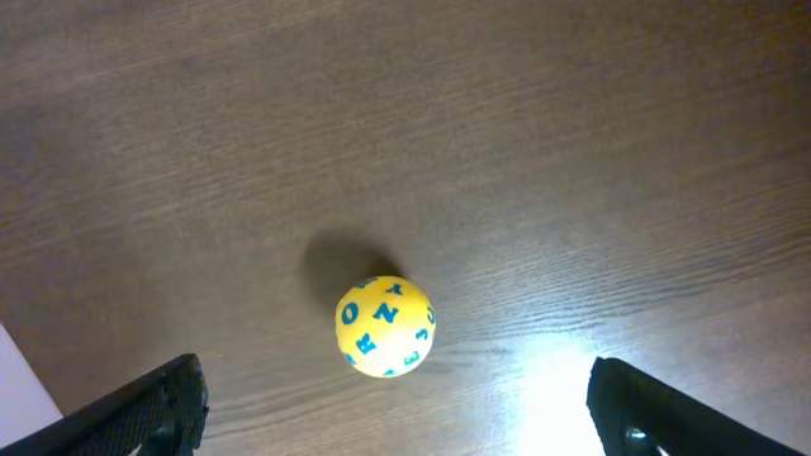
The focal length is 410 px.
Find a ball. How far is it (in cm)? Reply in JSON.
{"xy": [384, 326], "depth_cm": 24.6}
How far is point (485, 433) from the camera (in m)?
0.327
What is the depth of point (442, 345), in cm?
31.6
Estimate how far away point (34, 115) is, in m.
0.276
